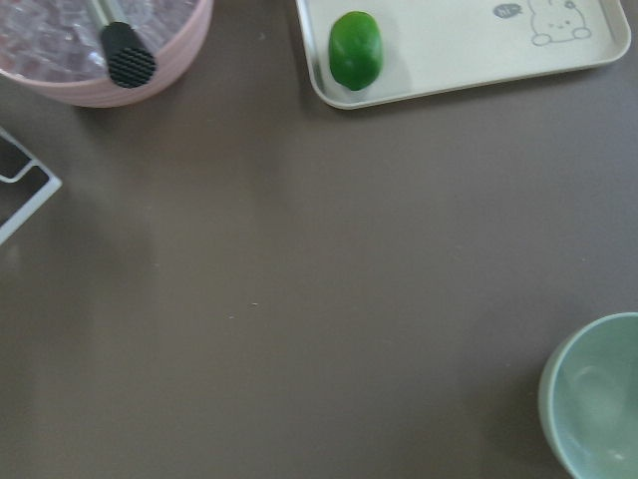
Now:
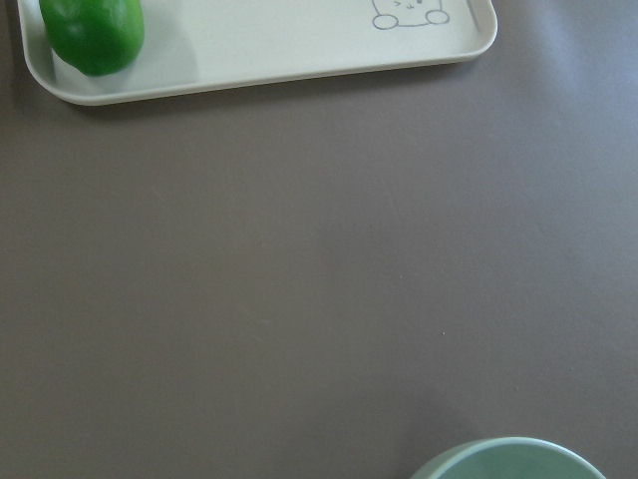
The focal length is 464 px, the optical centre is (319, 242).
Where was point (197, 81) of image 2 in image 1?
[412, 90]
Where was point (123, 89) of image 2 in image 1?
[366, 98]
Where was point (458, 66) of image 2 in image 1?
[597, 69]
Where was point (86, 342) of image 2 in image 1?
[353, 254]
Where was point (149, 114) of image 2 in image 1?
[381, 113]
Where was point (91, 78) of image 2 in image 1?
[351, 92]
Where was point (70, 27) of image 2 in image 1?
[347, 61]
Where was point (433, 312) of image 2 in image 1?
[577, 247]
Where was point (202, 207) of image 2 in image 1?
[418, 173]
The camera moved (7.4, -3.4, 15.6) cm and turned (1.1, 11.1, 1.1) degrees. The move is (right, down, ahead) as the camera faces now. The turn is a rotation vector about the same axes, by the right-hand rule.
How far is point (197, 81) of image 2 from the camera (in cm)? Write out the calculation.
Match in image 1: (412, 90)
Lens distortion: small
With the camera's turn undone = (412, 90) rotated by (-1.1, -11.1, -1.1) degrees = (318, 102)
Parallax in x = 318 - 197 = 121 px
Pixels from centre = 318 - 319 = -1 px
Depth = (focal length * move right - pixels from centre * move ahead) / parallax = (464 * 7.4 - (-1) * 15.6) / 121 = (3433.6 - (-15.6)) / 121 = 3449.2 / 121 = 28.5 cm
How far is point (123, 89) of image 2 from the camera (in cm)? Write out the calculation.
Match in image 1: (366, 98)
Lens distortion: small
With the camera's turn undone = (366, 98) rotated by (-1.1, -11.1, -1.1) degrees = (273, 108)
Parallax in x = 273 - 123 = 150 px
Pixels from centre = 273 - 319 = -46 px
Depth = (focal length * move right - pixels from centre * move ahead) / parallax = (464 * 7.4 - (-46) * 15.6) / 150 = (3433.6 - (-717.6)) / 150 = 4151.2 / 150 = 27.7 cm
